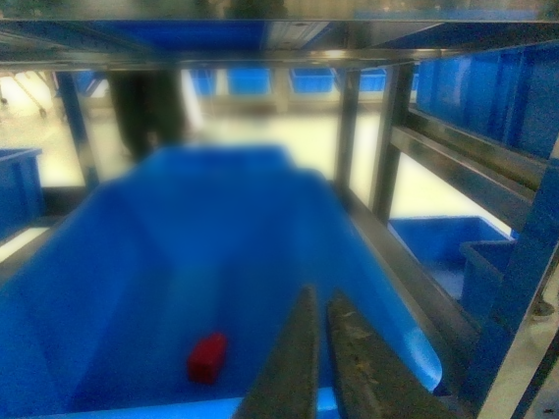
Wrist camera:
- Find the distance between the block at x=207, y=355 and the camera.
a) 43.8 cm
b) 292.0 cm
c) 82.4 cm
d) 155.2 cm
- a
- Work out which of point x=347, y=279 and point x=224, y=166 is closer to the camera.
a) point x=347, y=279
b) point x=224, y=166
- a
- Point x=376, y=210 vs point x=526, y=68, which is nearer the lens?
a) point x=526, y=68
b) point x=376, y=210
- a
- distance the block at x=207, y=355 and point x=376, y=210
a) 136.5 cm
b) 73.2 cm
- b
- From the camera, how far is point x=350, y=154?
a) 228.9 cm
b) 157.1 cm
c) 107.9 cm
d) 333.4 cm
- c
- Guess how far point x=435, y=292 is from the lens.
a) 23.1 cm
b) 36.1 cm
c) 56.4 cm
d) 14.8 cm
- c
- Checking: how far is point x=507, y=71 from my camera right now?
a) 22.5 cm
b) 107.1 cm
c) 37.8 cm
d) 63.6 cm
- d
